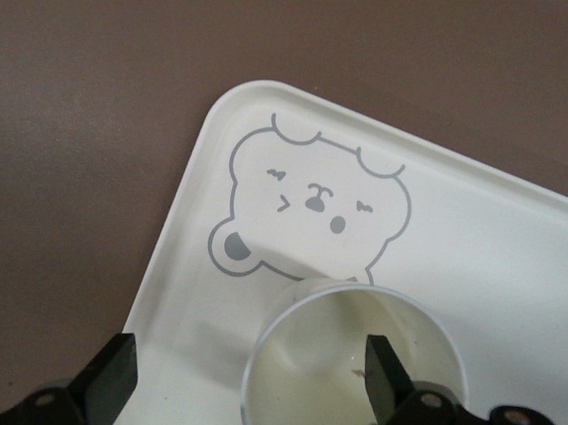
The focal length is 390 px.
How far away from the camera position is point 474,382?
0.716 ft

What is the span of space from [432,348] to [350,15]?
182 millimetres

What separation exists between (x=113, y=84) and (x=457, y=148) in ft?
0.642

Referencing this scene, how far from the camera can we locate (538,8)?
0.744ft

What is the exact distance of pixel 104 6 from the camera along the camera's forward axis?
211 millimetres

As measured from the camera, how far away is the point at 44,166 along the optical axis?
0.207 m

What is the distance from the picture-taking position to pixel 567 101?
22.7 cm

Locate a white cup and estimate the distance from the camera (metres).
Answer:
(353, 366), 0.208 metres

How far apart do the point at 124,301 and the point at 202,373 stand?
57 mm

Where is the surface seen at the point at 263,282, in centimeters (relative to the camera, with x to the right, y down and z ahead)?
(-1.1, 3.8, 21.0)

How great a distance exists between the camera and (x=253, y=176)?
21.1 centimetres

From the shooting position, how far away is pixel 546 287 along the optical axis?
0.726ft

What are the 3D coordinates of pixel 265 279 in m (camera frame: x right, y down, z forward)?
(-0.010, 0.036, 0.211)

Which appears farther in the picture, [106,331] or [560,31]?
[560,31]

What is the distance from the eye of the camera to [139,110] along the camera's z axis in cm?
21.1

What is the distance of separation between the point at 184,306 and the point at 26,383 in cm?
9.4
